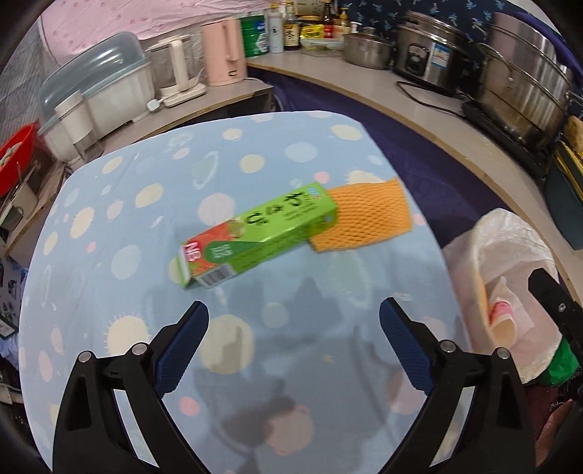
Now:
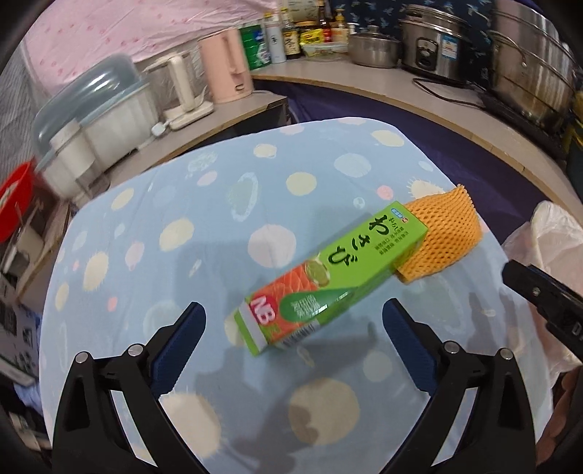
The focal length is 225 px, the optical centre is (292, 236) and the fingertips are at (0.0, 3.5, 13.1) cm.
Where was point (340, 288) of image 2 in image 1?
[248, 241]
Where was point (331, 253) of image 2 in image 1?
[249, 215]
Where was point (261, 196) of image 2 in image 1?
[218, 170]
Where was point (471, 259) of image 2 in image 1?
[392, 245]
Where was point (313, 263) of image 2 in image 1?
[234, 221]
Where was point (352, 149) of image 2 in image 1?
[307, 138]
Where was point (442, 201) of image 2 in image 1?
[370, 188]
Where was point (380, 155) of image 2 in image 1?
[331, 146]
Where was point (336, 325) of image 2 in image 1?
[250, 274]
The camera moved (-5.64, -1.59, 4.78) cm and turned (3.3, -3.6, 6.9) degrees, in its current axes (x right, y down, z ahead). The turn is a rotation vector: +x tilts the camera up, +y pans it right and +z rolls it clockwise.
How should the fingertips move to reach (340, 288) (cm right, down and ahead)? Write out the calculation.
In image 1: (248, 241)
Lens distortion: small
Corrected for the turn = (248, 241) rotated by (-3.3, 3.6, -6.9) degrees = (264, 258)
Parallax in x = 264 - 340 = -76 px
Pixels from centre = 264 - 292 = -28 px
Depth = (focal length × move right - pixels from centre × move ahead) / parallax = (225 × (-5.64) - (-28) × 4.78) / (-76) = (-1269 - (-133.84)) / (-76) = -1135.16 / (-76) = 14.9 cm
Right of the camera ≈ 3.3 cm
Down from the camera ≈ 3.6 cm
From the fingertips = (right, down, depth) - fingertips = (3.3, 3.6, 14.9) - (0.0, 3.5, 13.1) = (3.3, 0.1, 1.8) cm
Between the fingers? no
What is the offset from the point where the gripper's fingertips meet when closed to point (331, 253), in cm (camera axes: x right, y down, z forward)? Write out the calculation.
In image 1: (249, 215)
Lens distortion: small
Corrected for the turn = (249, 215) rotated by (-3.3, 3.6, -6.9) degrees = (262, 233)
Parallax in x = 262 - 331 = -69 px
Pixels from centre = 262 - 292 = -30 px
Depth = (focal length × move right - pixels from centre × move ahead) / parallax = (225 × (-5.64) - (-30) × 4.78) / (-69) = (-1269 - (-143.4)) / (-69) = -1125.6 / (-69) = 16.3 cm
Right of the camera = (x - centre x) × depth / focal length = (331 - 292) × 16.3 / 225 = 2.8 cm
Down from the camera = (y - centre y) × depth / focal length = (253 - 236) × 16.3 / 225 = 1.2 cm
From the fingertips = (right, down, depth) - fingertips = (2.8, 1.2, 16.3) - (0.0, 3.5, 13.1) = (2.8, -2.3, 3.2) cm
Between the fingers? no
